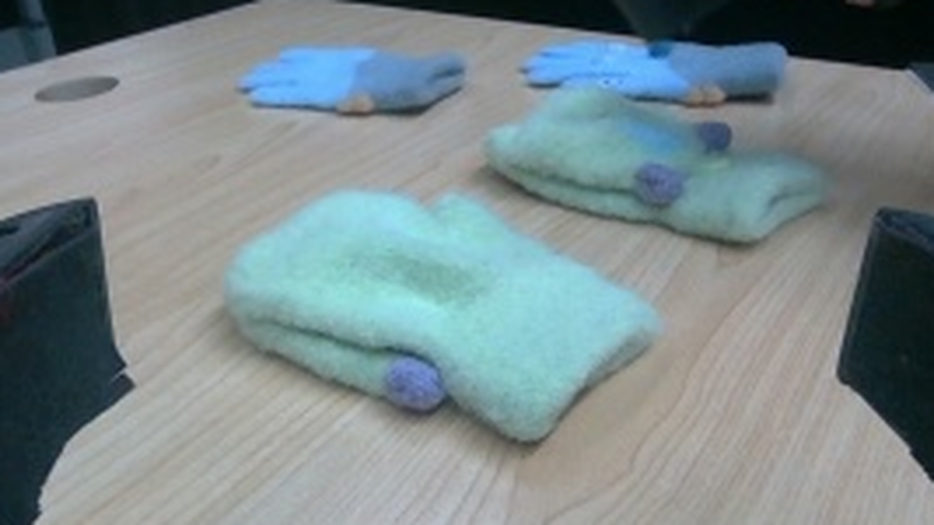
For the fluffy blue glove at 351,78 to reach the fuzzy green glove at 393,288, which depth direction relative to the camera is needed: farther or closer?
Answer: closer
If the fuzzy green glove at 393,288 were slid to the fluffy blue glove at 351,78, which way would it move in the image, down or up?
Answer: up
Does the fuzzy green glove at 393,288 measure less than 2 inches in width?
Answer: no
